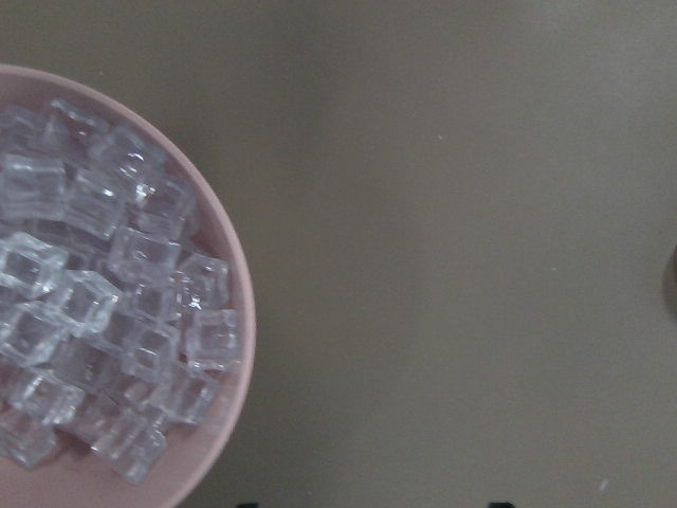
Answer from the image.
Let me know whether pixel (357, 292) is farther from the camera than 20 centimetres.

Yes.

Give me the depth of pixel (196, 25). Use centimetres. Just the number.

29.6

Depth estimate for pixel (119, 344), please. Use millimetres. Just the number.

245

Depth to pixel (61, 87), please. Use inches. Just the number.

8.4

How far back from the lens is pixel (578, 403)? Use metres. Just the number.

0.346

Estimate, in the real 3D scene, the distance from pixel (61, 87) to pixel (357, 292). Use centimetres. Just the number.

19.5

